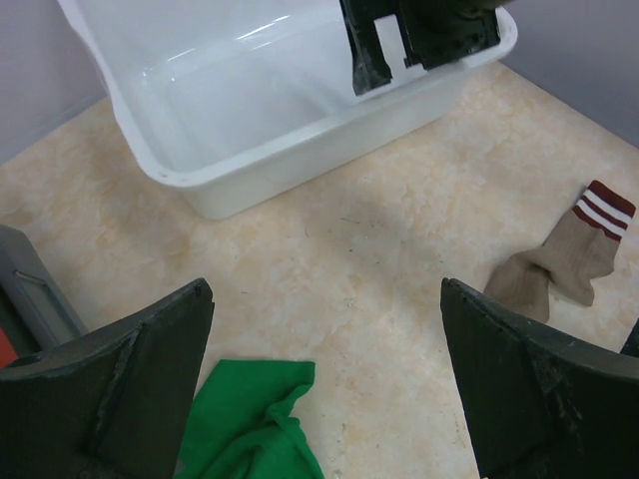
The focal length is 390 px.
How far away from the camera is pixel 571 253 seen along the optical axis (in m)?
0.474

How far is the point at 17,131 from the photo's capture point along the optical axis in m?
0.481

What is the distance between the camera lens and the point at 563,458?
0.073 meters

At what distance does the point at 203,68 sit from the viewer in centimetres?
55.9

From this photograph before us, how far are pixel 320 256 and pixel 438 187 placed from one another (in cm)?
18.2

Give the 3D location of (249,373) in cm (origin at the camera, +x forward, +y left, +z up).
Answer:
(39.6, 7.7, -13.6)

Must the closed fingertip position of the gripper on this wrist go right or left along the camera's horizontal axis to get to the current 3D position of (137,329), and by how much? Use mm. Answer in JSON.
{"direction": "left", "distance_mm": 47}

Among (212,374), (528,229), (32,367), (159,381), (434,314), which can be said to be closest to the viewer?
(32,367)

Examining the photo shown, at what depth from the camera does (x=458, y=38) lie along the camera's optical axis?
1.062 ft

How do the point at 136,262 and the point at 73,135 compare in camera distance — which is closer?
the point at 136,262

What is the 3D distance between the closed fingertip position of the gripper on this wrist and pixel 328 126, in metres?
0.244

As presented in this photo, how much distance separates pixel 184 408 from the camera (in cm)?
12.1

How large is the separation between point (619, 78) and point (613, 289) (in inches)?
12.55

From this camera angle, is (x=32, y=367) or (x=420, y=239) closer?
(x=32, y=367)

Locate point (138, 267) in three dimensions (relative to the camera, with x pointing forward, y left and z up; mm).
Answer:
(440, 211, -32)

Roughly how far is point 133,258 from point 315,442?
0.281 meters

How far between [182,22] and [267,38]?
12.1 cm

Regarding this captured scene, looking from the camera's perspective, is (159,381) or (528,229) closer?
(159,381)

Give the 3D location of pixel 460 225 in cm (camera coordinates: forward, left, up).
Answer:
(48.4, -16.9, 1.9)

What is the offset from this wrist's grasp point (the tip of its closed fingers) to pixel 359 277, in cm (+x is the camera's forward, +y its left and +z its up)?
(30.1, -4.0, -2.4)

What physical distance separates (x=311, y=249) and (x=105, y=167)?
0.925 ft

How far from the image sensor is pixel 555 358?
0.075 meters

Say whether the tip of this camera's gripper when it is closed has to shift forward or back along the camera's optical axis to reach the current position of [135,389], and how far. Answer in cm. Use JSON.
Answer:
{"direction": "back", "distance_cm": 5.9}

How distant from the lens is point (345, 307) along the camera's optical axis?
0.436 m

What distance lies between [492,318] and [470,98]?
54.4 cm

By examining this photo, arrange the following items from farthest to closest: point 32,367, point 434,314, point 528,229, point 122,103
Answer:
point 528,229, point 434,314, point 122,103, point 32,367

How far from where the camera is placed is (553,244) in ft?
1.574
